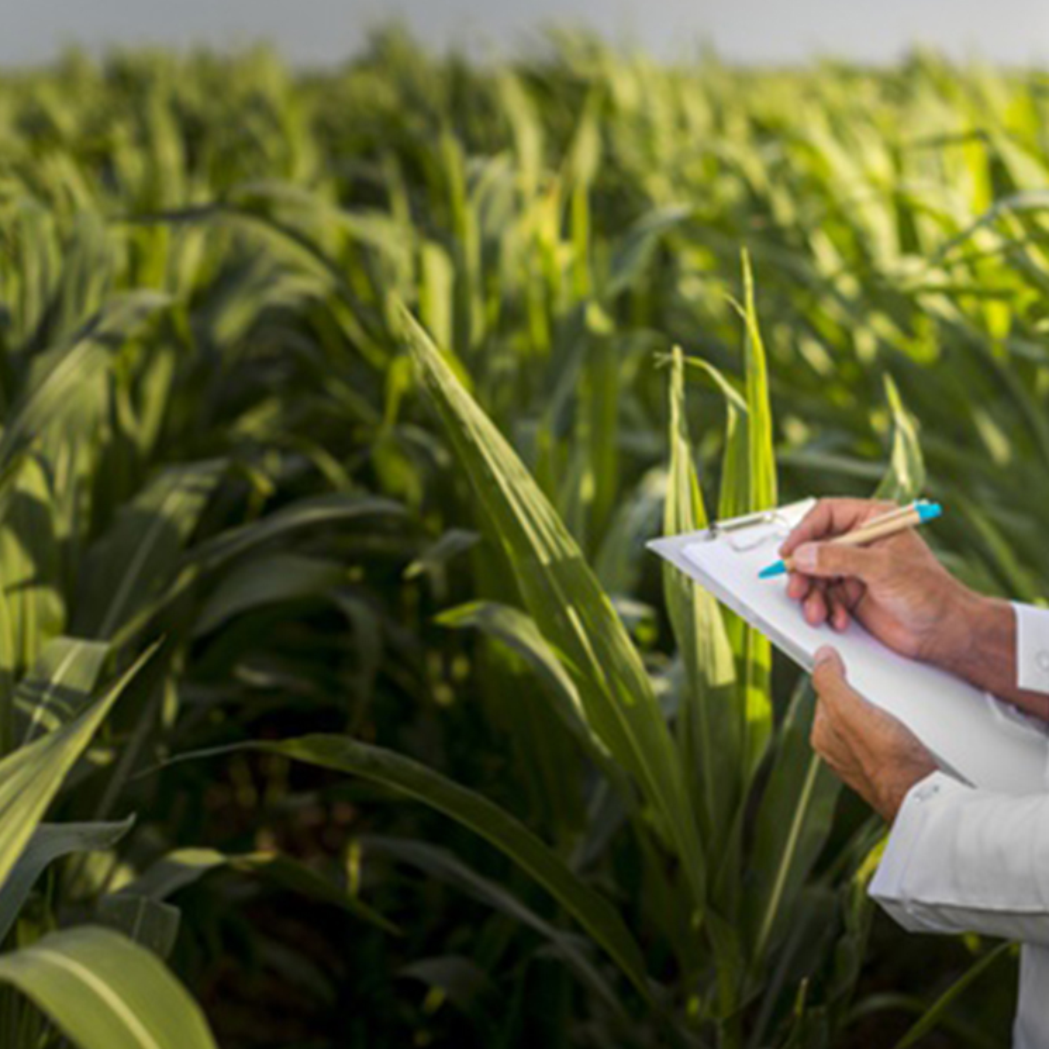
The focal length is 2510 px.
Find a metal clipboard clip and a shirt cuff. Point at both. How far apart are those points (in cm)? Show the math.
Metal clipboard clip: at (755, 520), depth ≈ 180.2 cm
Shirt cuff: at (908, 845), depth ≈ 163.1 cm
Gap in the image plane ≈ 22.8 cm
Depth gap = 180.2 - 163.1 = 17.1 cm
Total distance = √(gap in the image plane² + depth gap²) = √(22.8² + 17.1²) = 28.5 cm
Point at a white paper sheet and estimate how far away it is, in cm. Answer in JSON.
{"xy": [869, 662], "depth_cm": 173.3}
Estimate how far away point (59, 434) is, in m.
2.29
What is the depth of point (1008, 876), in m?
1.59
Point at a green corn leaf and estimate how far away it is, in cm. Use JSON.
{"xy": [568, 606], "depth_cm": 179.5}
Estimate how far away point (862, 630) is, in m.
1.77
